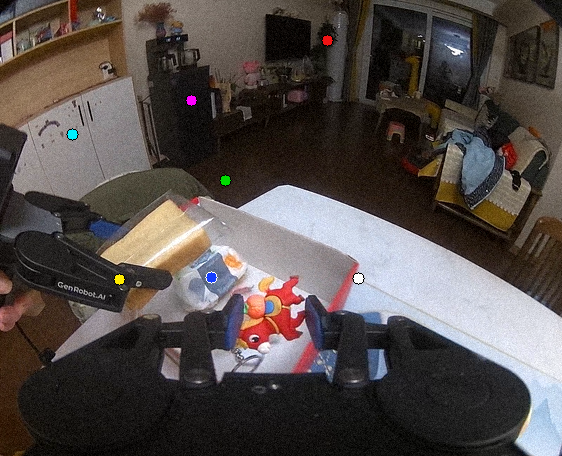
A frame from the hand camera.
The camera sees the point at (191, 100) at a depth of 1.84 m.
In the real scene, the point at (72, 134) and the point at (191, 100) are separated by 1.01 m, point to point.
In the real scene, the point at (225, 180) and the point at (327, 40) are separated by 3.14 m, point to point.
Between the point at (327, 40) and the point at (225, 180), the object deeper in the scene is the point at (327, 40).
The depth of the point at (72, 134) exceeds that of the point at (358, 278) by 0.77 m.
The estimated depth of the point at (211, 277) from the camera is 0.37 m.
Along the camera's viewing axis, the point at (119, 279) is 0.16 m out.
